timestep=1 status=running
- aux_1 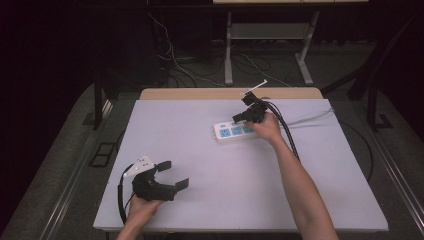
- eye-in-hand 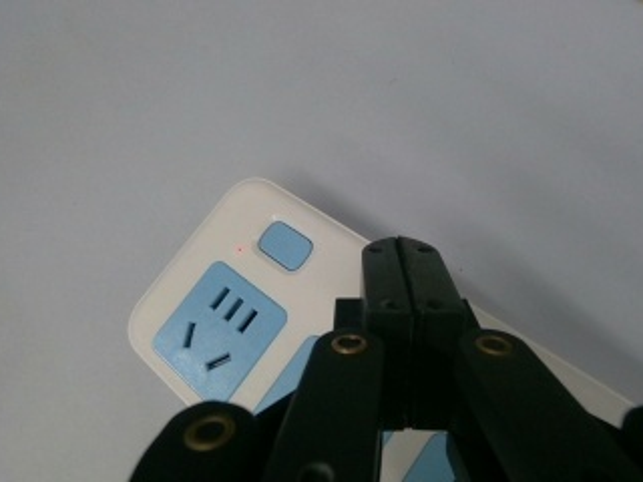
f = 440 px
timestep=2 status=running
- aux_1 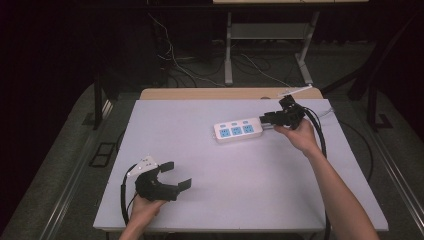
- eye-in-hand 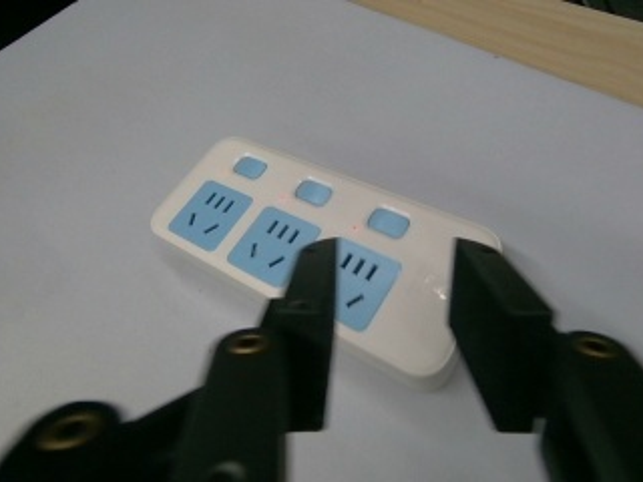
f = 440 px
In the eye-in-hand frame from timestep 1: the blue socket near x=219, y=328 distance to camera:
0.134 m
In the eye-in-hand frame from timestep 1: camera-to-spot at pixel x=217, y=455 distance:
0.053 m
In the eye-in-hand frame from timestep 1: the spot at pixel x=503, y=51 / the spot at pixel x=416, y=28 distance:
0.040 m
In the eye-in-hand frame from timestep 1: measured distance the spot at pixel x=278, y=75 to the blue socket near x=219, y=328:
0.126 m
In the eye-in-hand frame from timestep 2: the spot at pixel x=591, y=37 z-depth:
0.274 m
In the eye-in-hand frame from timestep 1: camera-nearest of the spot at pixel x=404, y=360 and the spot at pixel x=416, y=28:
the spot at pixel x=404, y=360
